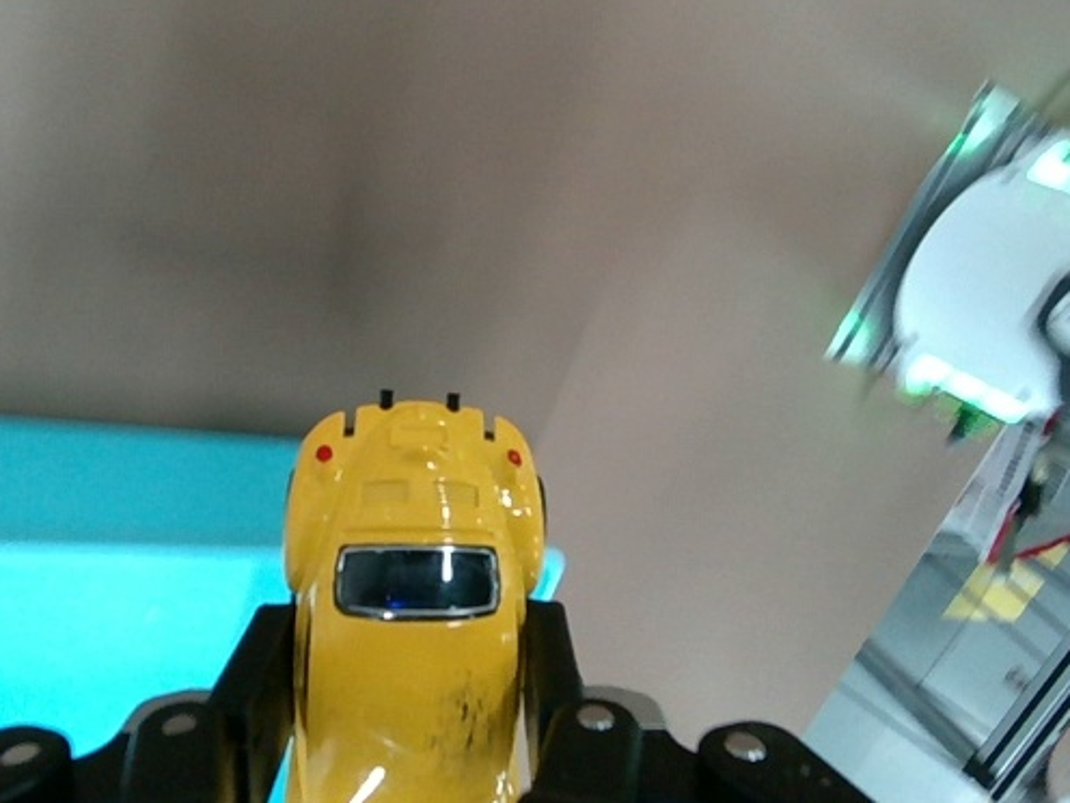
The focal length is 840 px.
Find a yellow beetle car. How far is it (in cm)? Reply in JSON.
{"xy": [408, 551], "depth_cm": 13.7}
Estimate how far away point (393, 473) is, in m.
0.144
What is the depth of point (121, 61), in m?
0.325
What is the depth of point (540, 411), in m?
0.493
